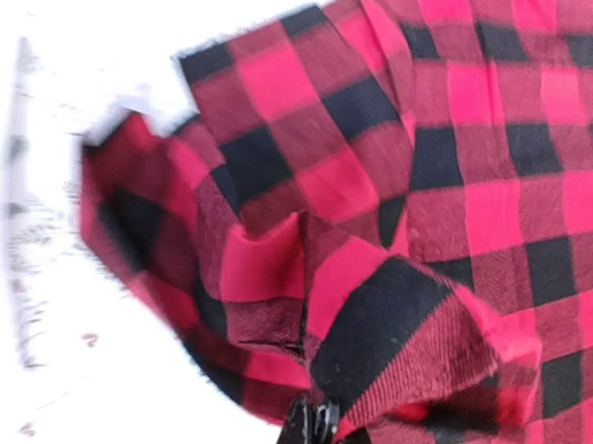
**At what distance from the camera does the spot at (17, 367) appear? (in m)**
Roughly 0.203 m.

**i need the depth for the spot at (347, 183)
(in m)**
0.214 m or so.

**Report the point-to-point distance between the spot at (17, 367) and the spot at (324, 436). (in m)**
I get 0.231 m.

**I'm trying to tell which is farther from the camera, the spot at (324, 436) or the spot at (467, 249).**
The spot at (467, 249) is deeper.

